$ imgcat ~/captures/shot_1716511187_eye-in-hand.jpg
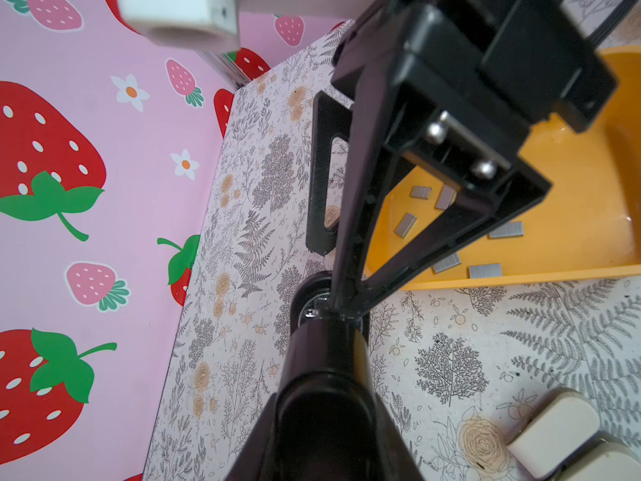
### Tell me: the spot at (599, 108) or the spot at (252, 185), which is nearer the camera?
the spot at (599, 108)

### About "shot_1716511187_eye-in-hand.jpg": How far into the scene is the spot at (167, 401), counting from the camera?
48.4cm

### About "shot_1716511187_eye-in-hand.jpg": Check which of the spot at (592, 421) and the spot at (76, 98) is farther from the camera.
the spot at (76, 98)

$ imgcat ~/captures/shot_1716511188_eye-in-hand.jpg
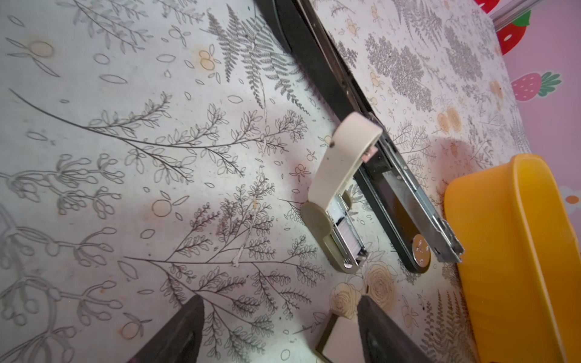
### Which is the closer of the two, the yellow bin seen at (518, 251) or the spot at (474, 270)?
the yellow bin seen at (518, 251)

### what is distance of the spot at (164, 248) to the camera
10.8cm

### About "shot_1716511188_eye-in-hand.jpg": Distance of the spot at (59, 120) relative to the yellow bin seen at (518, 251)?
34.0cm

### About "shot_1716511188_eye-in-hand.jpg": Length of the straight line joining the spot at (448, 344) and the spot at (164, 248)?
27.8cm

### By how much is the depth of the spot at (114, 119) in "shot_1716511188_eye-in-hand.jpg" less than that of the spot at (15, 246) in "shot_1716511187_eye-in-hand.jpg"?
29.3cm

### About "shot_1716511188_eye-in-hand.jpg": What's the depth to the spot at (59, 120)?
9.7cm

